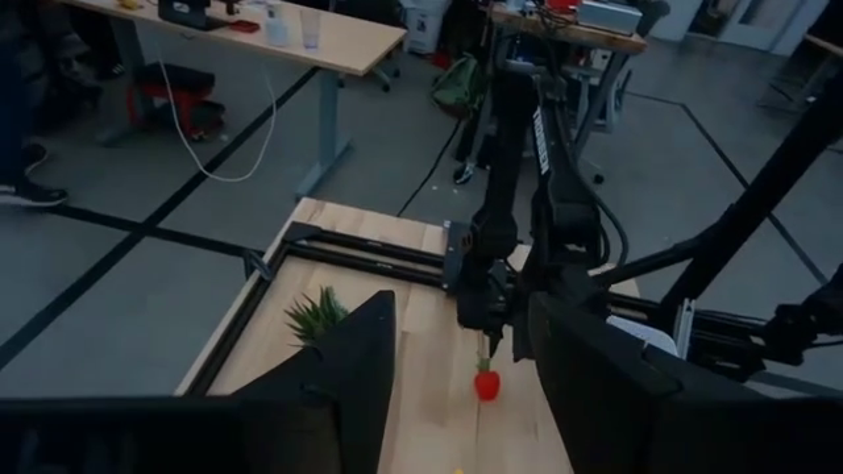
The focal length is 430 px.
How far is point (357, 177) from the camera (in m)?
2.670
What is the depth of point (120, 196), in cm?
218.2
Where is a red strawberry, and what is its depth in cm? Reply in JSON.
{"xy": [488, 379], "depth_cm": 65.7}
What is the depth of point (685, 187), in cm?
306.4
